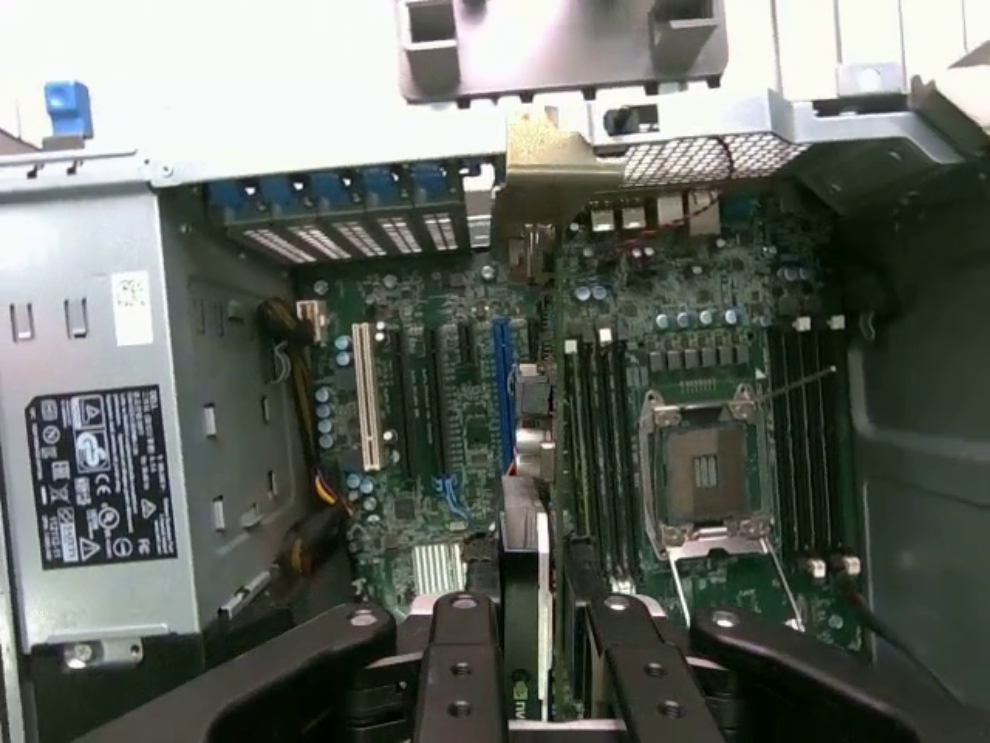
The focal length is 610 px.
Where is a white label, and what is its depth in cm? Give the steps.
Location: (132, 287)
Opposite edges: (129, 273), (135, 344)
Apparent span = √((135 - 129)² + (344 - 273)²) = 71 px
Real span ≈ 2.6 cm
Distance from the camera = focal length × real span / apparent span = 610 × 2.6 / 71 = 22.3 cm
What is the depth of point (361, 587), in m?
0.364
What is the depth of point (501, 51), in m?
0.377
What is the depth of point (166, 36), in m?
0.378
